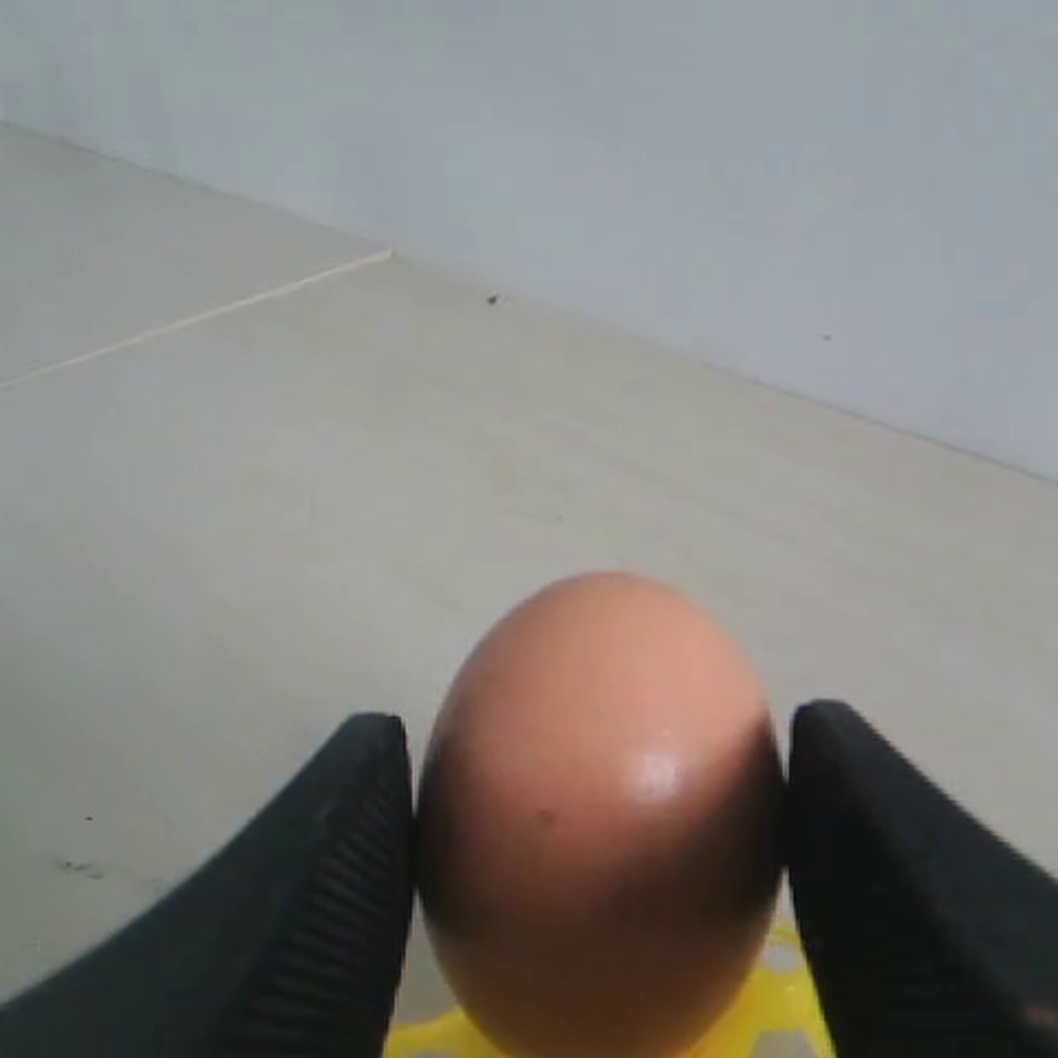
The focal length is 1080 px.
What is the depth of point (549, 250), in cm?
59.9
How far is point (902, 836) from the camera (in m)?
0.09
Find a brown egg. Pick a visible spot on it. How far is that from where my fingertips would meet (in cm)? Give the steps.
Where the fingertips would meet: pixel (596, 791), depth ≈ 12.0 cm
Brown egg: pixel (602, 776), depth ≈ 10.1 cm
Ahead = object depth − fingertip depth = 10.1 − 12.0 = -1.9 cm
Right of the fingertips ≈ 0.0 cm
Down from the fingertips ≈ -0.7 cm
Straight-line distance = √(ahead² + right² + down²) = √((-1.9)² + 0.0² + (-0.7)²) = 2.0 cm
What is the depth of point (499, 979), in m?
0.10
